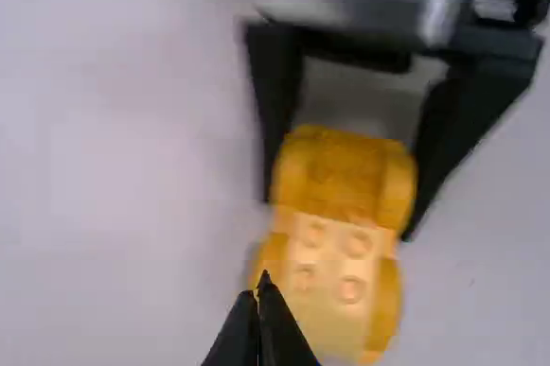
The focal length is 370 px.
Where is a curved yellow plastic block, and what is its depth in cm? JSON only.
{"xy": [344, 185], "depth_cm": 15.0}
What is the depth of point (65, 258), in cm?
19.5
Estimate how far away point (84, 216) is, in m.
0.204
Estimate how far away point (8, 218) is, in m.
0.208
